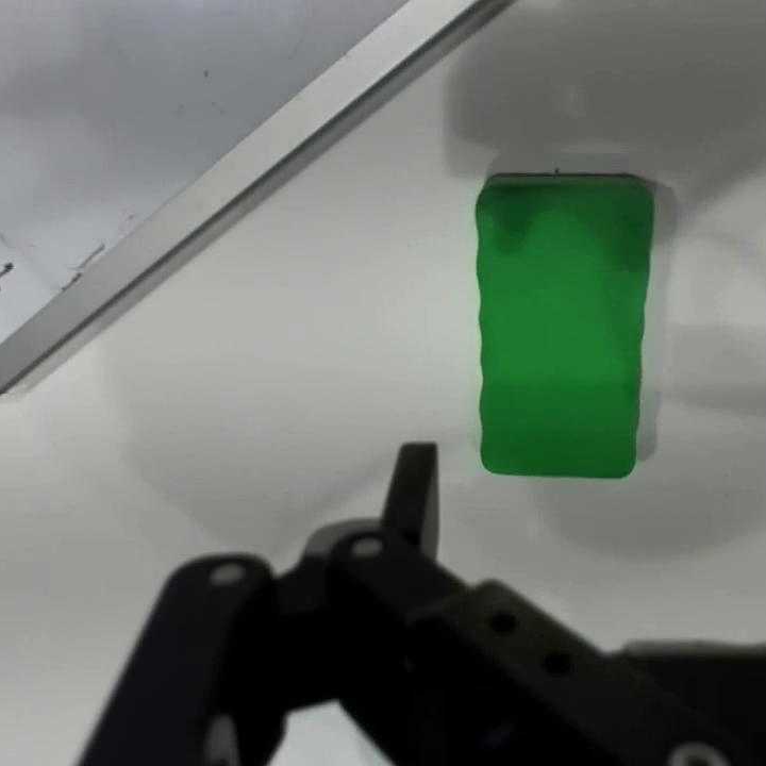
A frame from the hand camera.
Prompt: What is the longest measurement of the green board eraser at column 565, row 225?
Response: 10.3 centimeters

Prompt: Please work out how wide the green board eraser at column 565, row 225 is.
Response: 5.3 centimeters

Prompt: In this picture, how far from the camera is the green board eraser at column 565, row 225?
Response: 24.0 centimeters

